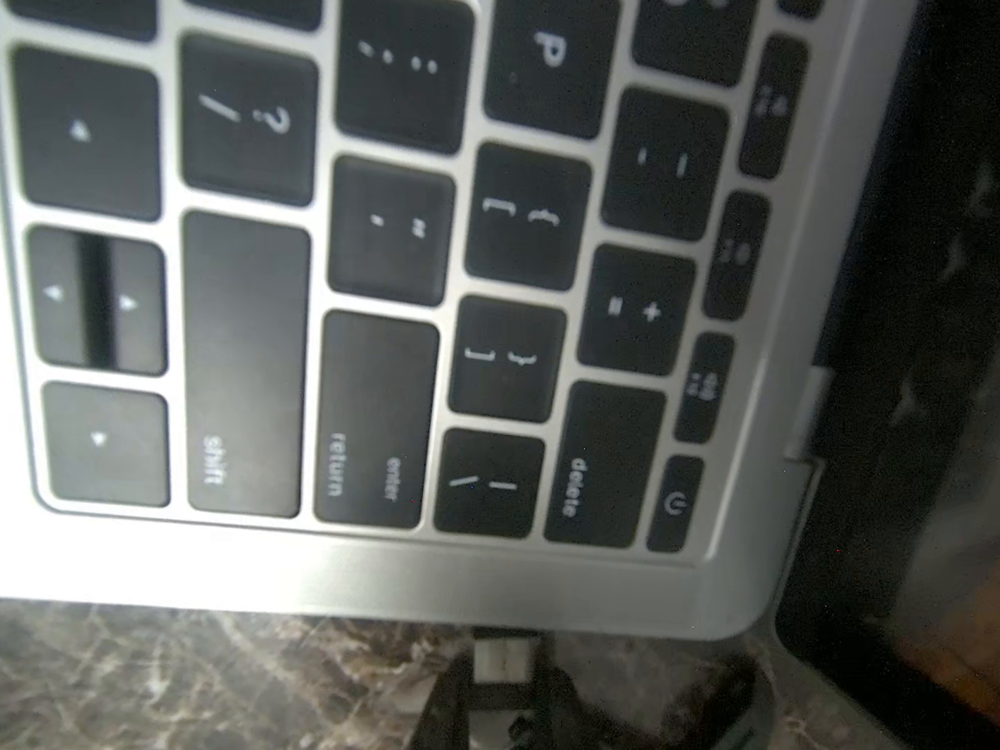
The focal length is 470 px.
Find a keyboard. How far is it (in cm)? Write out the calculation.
Position in the image: (402, 230)
Edges: (12, 273), (782, 273)
Apparent span = 782 - 12 = 770 px
Actual span ≈ 10.8 cm
Depth = focal length × actual span / apparent span = 470 × 10.8 / 770 = 6.6 cm
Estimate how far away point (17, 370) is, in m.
0.065
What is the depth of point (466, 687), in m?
0.088
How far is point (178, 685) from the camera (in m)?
0.089
